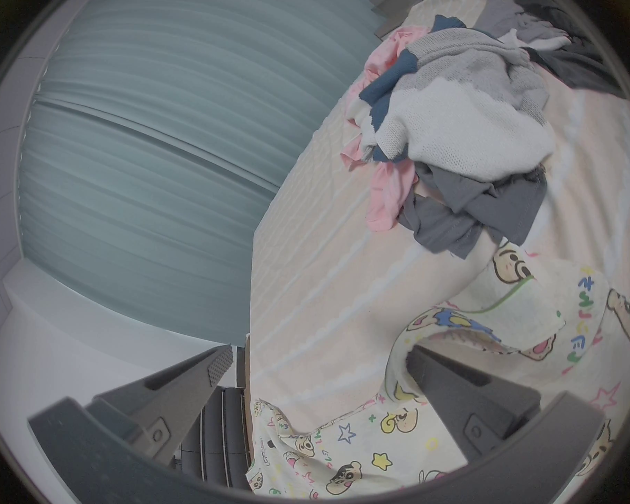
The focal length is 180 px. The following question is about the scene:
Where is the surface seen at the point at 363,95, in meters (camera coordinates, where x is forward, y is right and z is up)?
(0.200, 0.070, 0.220)

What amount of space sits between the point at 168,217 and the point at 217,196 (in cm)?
38.1

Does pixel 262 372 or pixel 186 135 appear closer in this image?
pixel 262 372

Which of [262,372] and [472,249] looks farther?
[262,372]

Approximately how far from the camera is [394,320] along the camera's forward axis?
6.72 inches

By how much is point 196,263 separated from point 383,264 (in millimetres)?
1397

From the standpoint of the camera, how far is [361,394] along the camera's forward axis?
160 mm

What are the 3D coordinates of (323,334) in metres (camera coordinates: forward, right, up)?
(0.250, 0.013, -0.122)

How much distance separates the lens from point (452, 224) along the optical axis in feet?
0.445

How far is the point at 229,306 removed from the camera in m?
1.490

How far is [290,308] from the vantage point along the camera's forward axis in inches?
14.32

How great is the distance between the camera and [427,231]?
0.152 m

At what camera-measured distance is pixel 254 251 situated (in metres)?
0.867

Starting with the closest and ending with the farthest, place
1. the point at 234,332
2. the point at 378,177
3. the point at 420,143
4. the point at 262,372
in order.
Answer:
1. the point at 420,143
2. the point at 378,177
3. the point at 262,372
4. the point at 234,332

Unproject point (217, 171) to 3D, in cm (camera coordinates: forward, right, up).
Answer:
(92.5, -56.8, 47.5)

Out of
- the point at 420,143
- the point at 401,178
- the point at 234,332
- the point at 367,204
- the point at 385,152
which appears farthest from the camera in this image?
the point at 234,332

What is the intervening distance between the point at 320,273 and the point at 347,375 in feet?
0.577

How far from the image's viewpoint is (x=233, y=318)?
5.106ft

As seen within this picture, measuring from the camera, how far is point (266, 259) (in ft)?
2.104

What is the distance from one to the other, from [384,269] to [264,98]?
113.1 centimetres

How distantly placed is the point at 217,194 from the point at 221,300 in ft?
3.008

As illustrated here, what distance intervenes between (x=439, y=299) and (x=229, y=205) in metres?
1.188

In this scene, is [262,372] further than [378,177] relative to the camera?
Yes
